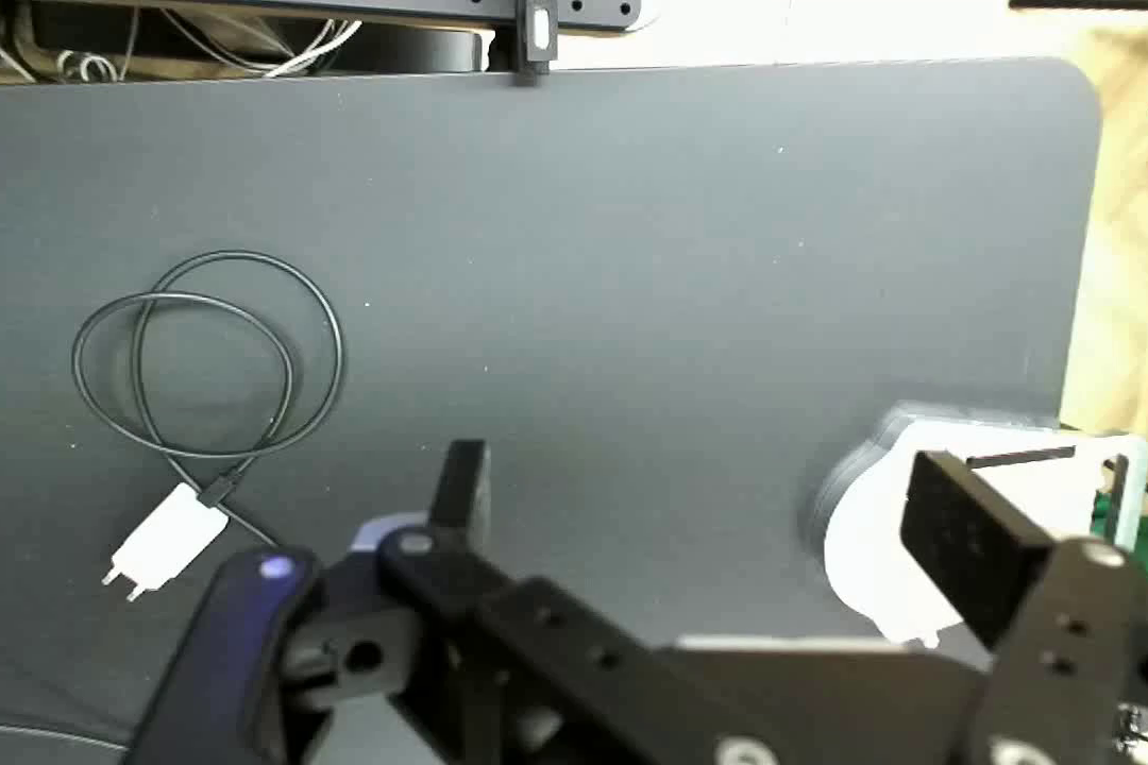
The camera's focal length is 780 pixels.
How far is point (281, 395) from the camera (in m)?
0.51
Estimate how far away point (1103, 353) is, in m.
1.68
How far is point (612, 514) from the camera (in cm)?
58.1
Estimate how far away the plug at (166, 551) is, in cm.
49.1
